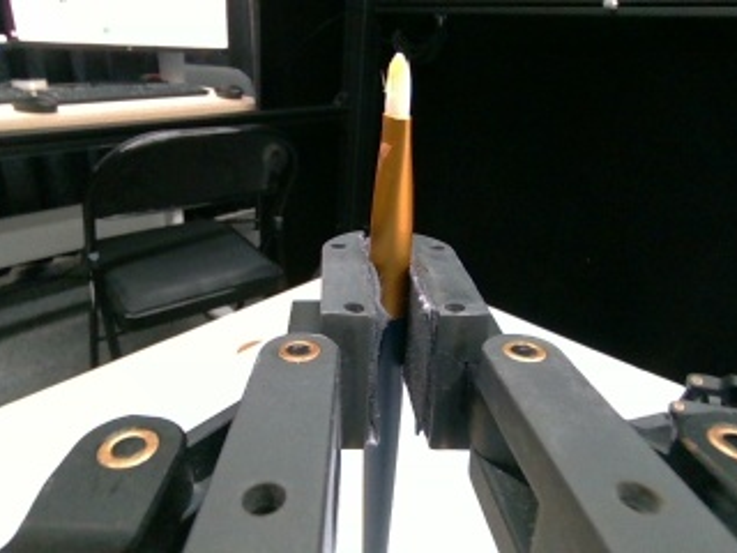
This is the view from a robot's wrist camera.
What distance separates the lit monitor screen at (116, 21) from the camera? roughly 1.40 meters
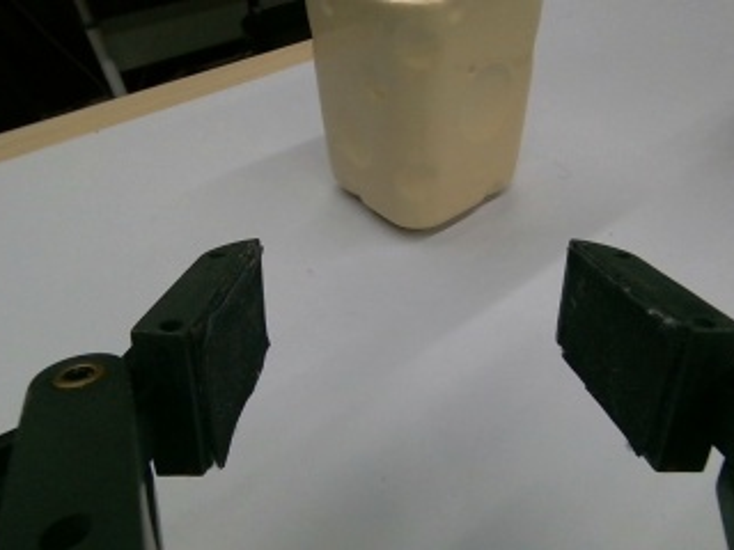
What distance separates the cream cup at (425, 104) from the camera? roughly 0.20 meters
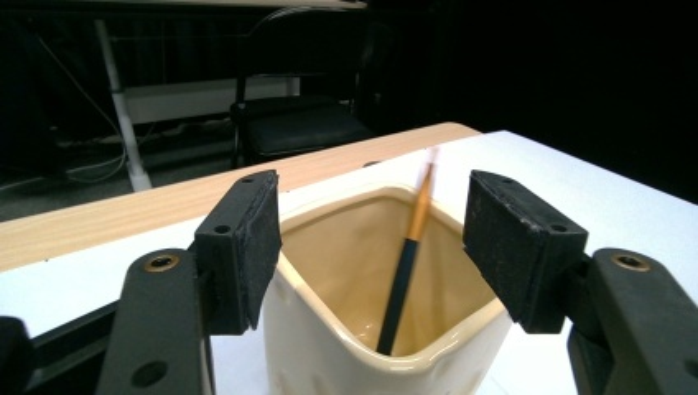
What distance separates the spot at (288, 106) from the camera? roughly 1.19 meters
